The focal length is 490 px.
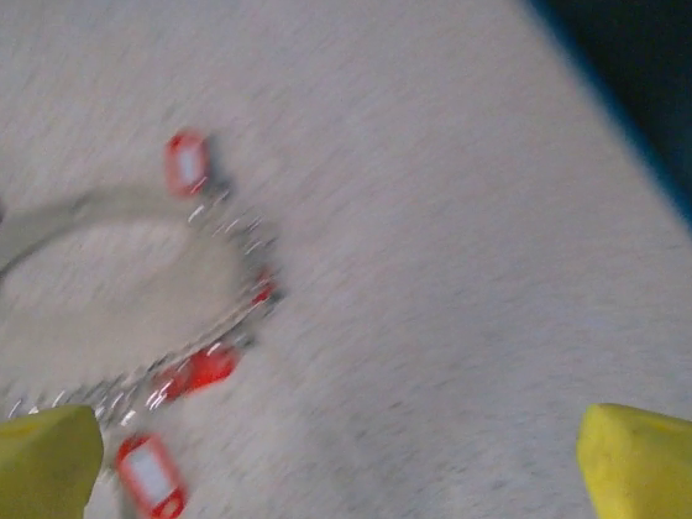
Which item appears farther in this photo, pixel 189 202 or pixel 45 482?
pixel 189 202

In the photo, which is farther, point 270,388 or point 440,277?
point 440,277

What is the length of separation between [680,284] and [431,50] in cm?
32.4

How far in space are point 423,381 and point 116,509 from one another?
19.7cm

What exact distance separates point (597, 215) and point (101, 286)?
16.64 inches

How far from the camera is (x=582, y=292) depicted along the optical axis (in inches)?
16.35

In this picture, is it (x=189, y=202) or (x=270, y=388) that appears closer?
(x=270, y=388)

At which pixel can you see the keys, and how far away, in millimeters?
(185,161), 327 millimeters

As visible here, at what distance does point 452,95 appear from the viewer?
446mm

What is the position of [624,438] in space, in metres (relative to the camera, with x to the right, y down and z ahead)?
(0.046, 0.029, 0.081)

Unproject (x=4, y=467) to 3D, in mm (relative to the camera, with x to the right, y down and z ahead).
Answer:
(-49, 30, 68)

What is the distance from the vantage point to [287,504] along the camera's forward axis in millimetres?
274

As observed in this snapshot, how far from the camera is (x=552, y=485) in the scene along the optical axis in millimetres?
340

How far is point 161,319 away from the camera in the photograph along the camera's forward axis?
0.936 feet

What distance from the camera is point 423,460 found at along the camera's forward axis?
313mm

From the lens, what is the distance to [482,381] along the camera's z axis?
13.74 inches

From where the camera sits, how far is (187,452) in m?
0.265

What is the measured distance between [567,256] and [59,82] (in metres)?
0.417
